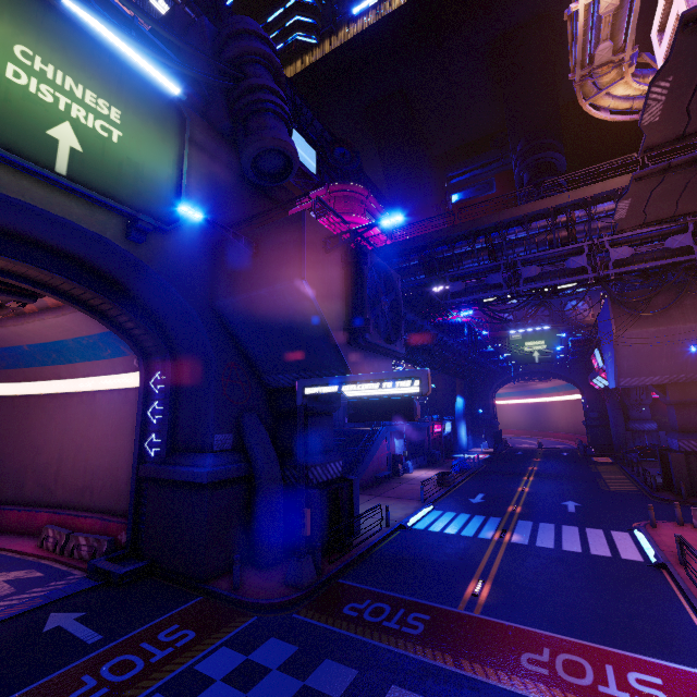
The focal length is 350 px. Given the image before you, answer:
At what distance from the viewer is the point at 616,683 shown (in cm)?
777

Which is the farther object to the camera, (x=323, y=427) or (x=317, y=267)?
(x=323, y=427)

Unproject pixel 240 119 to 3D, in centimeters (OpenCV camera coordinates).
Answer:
(-483, -1022, 1553)

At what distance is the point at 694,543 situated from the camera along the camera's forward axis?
14977 millimetres

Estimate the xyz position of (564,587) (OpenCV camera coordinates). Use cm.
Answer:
(745, 824, 1201)

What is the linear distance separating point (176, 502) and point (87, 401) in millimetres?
10284

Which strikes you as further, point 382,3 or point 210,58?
point 382,3

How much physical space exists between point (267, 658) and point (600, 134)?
304 ft

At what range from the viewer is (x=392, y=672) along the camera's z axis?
8.28m

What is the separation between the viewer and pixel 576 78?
1920cm

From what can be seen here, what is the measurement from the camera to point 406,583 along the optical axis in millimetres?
12617

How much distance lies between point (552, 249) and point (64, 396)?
3189cm

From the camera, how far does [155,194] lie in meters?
12.6

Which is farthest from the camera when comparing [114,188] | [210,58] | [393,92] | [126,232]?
[393,92]

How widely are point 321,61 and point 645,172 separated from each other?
276 feet

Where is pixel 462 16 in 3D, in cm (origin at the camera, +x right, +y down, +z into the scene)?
(1890, -5507, 5788)

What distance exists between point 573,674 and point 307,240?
14.1 metres

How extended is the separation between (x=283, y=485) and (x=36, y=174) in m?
14.0

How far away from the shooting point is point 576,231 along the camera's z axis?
75.6ft

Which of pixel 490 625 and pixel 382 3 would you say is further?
pixel 382 3

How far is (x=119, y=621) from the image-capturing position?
10703mm

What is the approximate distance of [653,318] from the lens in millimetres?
22844

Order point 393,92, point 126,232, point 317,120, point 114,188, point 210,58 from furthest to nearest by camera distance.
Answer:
point 393,92 > point 317,120 > point 210,58 > point 126,232 > point 114,188
